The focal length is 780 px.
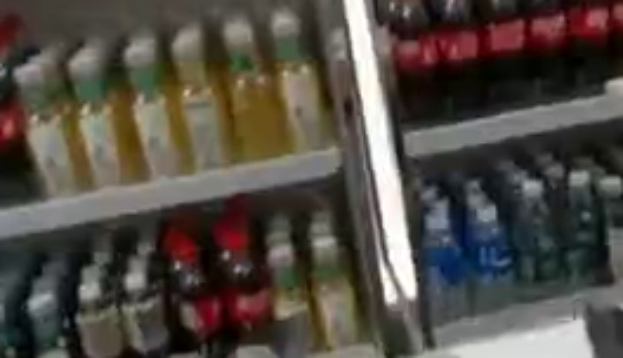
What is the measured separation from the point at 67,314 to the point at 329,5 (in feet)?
2.05

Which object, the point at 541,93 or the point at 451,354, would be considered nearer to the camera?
the point at 451,354

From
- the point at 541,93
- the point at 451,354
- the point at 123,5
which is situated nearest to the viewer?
the point at 451,354

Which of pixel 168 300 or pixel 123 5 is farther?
pixel 123 5

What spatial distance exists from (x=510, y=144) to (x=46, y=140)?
0.76 m

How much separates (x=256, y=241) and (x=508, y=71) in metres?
0.48

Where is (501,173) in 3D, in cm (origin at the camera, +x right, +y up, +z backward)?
(32.9, 1.0, -131.9)

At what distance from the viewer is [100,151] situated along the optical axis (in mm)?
1183

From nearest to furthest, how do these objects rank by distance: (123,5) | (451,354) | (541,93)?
(451,354) < (541,93) < (123,5)

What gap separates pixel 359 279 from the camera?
1.25 meters

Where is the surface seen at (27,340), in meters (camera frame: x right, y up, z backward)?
(-0.424, -0.245, -1.269)

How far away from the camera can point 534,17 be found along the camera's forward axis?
1.17 m

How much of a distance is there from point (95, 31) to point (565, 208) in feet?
2.90

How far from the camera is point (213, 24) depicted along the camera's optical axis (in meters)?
1.26

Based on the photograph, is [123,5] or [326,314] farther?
[123,5]

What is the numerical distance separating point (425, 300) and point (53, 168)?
0.58 meters

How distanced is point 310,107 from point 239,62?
12.1 cm

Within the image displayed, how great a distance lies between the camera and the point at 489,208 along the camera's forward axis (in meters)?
1.24

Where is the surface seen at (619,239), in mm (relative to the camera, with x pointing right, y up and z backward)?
(506, -99, -1225)

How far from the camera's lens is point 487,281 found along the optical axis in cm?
123.1

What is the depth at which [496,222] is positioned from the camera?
4.004 feet

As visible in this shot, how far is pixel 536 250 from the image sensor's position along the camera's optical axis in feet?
4.04

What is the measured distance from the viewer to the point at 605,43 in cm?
118.3
